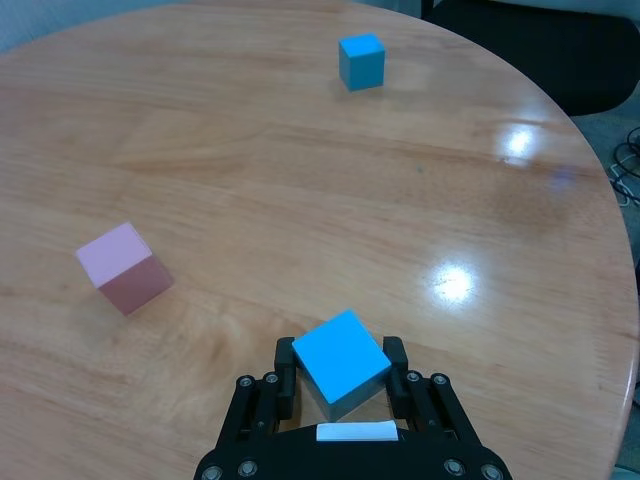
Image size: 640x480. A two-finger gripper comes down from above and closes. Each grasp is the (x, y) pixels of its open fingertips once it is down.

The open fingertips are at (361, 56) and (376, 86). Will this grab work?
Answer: Yes

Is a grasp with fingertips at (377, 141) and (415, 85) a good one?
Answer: No

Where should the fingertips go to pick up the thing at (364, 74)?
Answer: [[329, 77], [390, 66]]

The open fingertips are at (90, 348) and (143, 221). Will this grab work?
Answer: Yes

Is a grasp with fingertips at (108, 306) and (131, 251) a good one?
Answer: No

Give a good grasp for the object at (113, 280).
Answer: [[87, 306], [175, 250]]

